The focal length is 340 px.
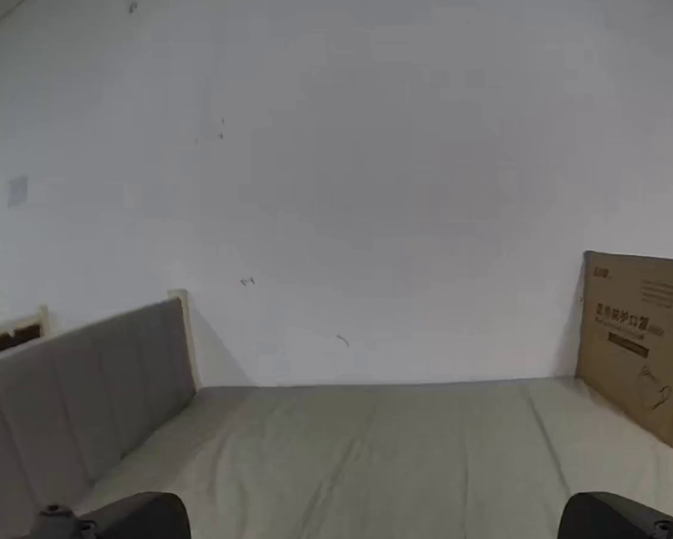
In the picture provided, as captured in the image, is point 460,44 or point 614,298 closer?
point 614,298

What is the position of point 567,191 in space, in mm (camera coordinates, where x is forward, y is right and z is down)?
(1061, 835, -330)

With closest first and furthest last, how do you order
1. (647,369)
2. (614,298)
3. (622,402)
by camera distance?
1. (647,369)
2. (622,402)
3. (614,298)

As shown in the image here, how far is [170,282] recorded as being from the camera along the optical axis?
1.23 meters

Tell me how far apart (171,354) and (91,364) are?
1.248ft

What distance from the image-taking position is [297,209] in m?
1.17

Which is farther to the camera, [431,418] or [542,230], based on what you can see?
[542,230]

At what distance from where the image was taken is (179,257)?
1.22m

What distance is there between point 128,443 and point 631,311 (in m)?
1.54

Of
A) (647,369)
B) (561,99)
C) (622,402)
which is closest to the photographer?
(647,369)

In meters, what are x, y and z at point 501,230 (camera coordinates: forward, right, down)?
(1.103, 0.568, -0.155)

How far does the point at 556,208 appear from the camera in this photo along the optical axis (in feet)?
3.52

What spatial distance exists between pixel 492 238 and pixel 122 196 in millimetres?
1432

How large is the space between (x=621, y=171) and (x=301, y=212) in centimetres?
125.9

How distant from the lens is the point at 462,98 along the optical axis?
1.08m

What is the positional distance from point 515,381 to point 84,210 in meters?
1.91

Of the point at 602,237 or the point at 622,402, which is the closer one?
the point at 622,402

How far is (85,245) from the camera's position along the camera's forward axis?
1271 mm

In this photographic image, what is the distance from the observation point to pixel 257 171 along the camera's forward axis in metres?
1.18

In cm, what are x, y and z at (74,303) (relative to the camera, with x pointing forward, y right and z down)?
(130.2, -122.5, 9.0)

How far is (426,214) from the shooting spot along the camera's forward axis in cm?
113.0

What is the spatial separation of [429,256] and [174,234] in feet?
3.08

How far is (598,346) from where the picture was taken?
949mm
